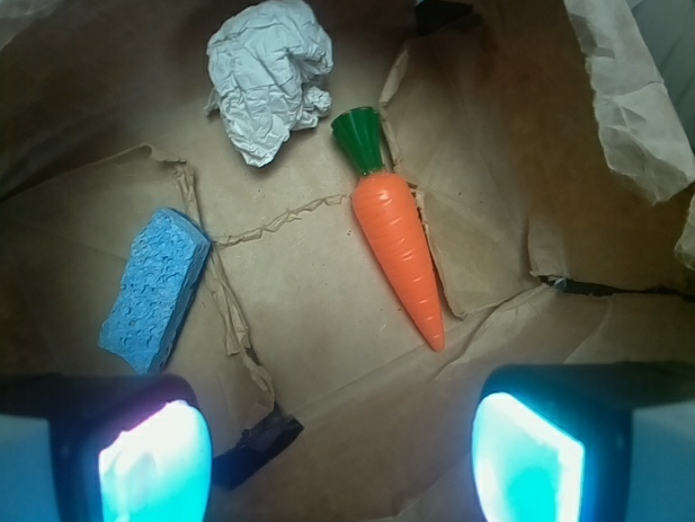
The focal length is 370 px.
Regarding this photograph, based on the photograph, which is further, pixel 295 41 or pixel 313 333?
pixel 313 333

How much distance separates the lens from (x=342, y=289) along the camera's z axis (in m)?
0.20

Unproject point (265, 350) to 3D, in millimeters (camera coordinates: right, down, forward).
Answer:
(-41, 45, 184)

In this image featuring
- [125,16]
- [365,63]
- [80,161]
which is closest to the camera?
[125,16]

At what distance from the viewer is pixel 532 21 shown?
13.6 cm

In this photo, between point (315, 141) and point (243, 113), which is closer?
point (243, 113)

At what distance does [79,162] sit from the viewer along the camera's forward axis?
16.3 centimetres

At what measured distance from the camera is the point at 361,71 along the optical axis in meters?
0.19

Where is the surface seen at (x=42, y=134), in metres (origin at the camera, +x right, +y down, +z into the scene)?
(-0.136, -0.057, 0.150)

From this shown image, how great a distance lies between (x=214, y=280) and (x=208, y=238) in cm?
2.1

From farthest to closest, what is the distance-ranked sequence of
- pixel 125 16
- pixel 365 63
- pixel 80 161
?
pixel 365 63 → pixel 80 161 → pixel 125 16

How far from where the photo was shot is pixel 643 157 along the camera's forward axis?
114 millimetres

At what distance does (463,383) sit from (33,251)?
21.8cm

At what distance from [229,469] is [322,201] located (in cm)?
14.2

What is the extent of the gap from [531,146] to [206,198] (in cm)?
17.0

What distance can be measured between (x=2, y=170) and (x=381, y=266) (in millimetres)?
185

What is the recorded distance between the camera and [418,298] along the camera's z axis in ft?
0.62

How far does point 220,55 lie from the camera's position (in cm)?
14.4

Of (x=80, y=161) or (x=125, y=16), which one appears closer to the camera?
(x=125, y=16)

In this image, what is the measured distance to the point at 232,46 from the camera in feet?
0.47

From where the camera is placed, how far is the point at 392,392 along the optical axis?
0.630 feet

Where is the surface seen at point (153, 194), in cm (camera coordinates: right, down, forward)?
(-9.2, -3.2, 17.1)

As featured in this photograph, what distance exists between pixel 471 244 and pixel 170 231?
0.497ft
